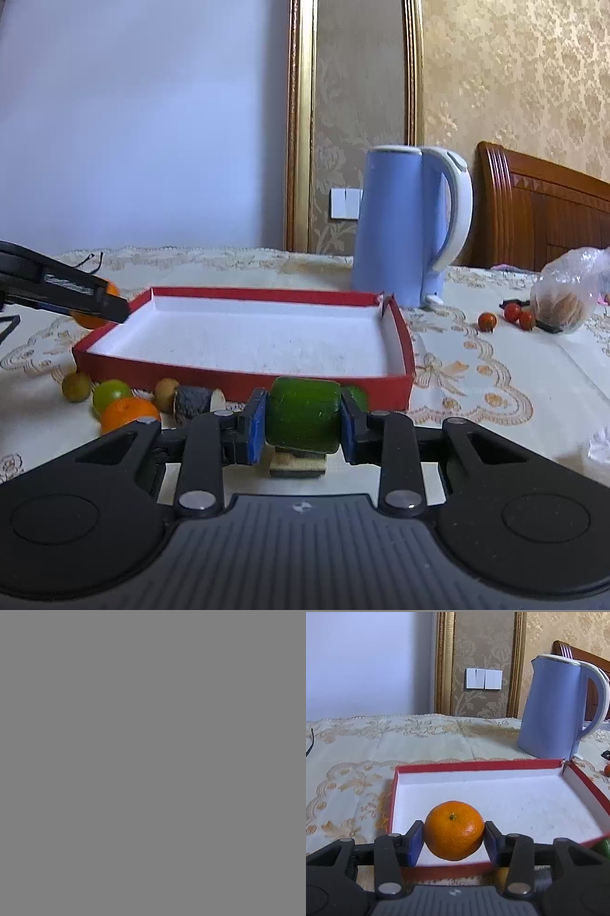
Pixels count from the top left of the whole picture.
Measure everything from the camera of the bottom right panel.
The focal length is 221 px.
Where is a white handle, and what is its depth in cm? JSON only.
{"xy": [604, 697], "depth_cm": 35.7}
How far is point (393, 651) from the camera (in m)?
0.826
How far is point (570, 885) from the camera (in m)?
0.056
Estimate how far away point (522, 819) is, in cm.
30.2
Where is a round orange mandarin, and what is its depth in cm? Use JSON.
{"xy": [454, 834], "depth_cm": 12.9}
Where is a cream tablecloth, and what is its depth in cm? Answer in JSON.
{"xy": [431, 744], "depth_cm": 50.1}
